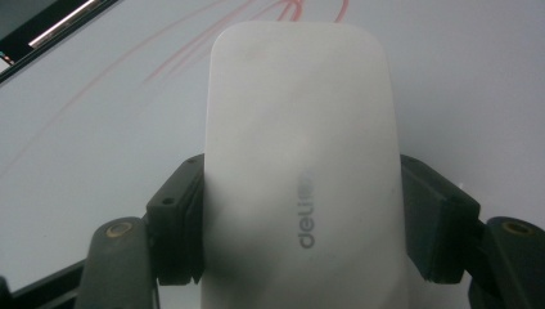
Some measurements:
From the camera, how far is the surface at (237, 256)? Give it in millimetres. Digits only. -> 81
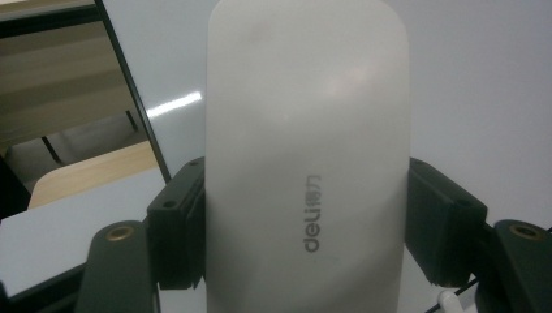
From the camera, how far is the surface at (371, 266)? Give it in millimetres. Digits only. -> 84
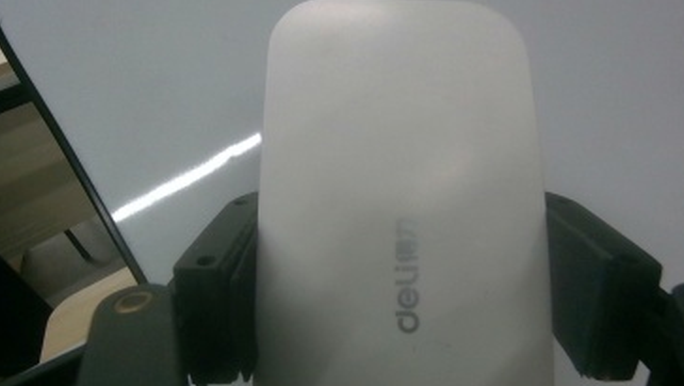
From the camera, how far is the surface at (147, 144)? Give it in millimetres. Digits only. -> 153
